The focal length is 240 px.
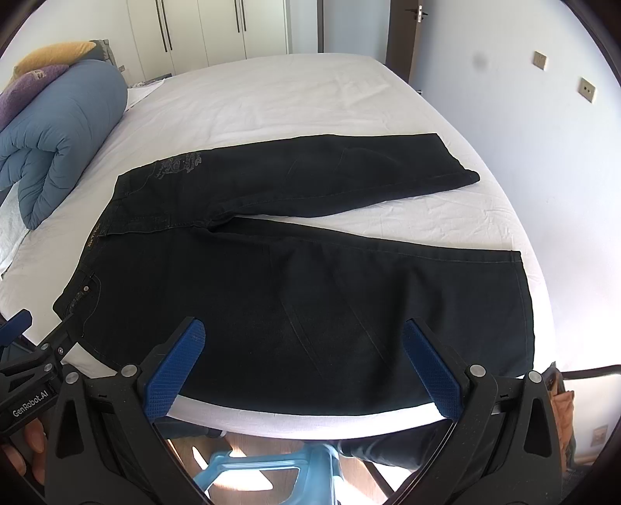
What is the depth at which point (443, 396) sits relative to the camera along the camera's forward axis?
7.8cm
